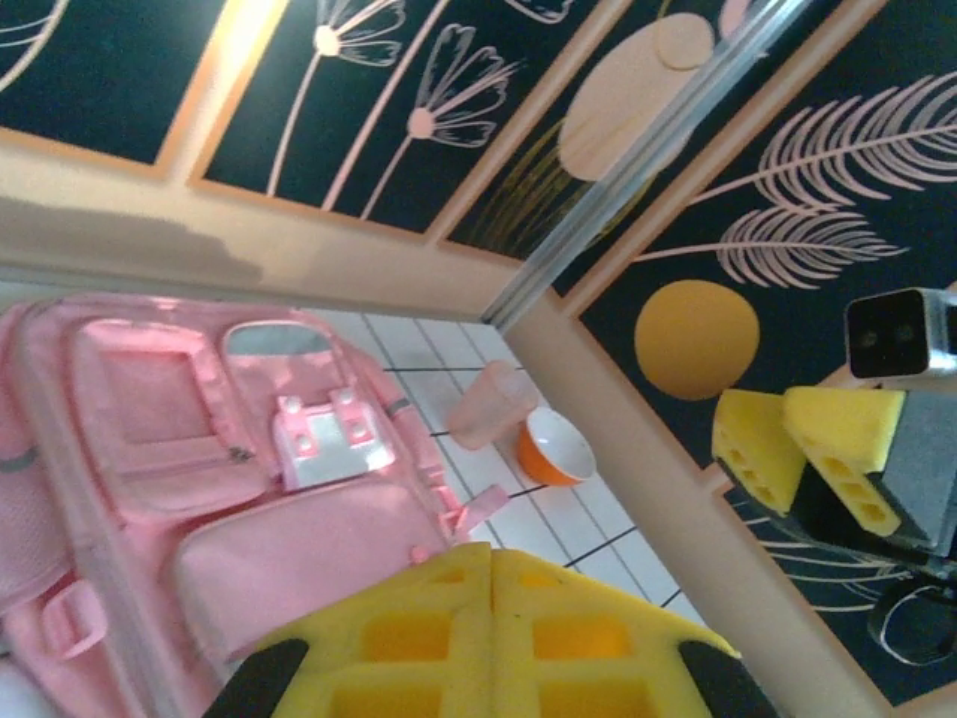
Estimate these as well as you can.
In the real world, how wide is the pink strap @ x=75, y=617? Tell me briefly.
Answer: I'd estimate 3.4cm.
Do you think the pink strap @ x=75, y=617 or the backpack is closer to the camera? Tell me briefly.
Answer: The pink strap.
